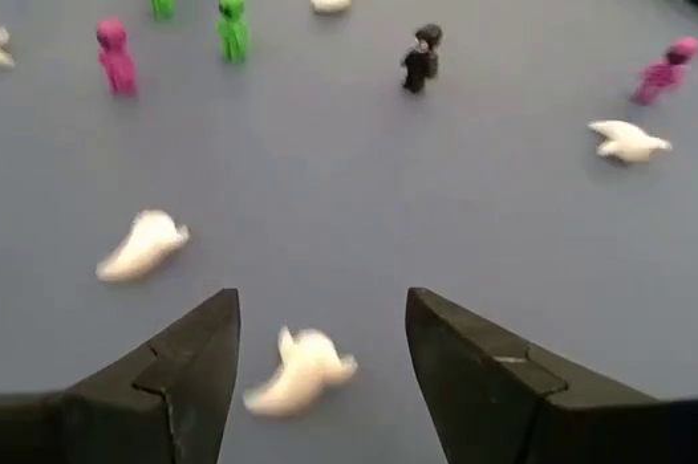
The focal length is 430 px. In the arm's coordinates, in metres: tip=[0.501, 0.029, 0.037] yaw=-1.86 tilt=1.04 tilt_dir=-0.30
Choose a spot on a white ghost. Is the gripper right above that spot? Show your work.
White ghost: pixel (312, 370)
Going straight down, the gripper lands at: (319, 355)
Offset right in the picture ≈ -0.002 m
Offset up in the picture ≈ -0.004 m
Picture right, in the arm's axes = (cos(yaw), sin(yaw)) = (cos(-1.86), sin(-1.86)) = (-0.285, -0.958)
Picture up, in the arm's axes = (-sin(yaw), cos(yaw)) = (0.958, -0.285)
Move = offset right × picture right + offset up × picture up = -0.002 × (-0.285, -0.958) + (-0.004) × (0.958, -0.285) = (-0.003, 0.003) m
New position = tip + move = (0.501, 0.029) + (-0.003, 0.003) = (0.498, 0.032) m
Length of the move = √((-0.003)² + 0.003²) = 0.004 m
Lined up (within 0.02 m)? 0.004 < 0.02, so yes
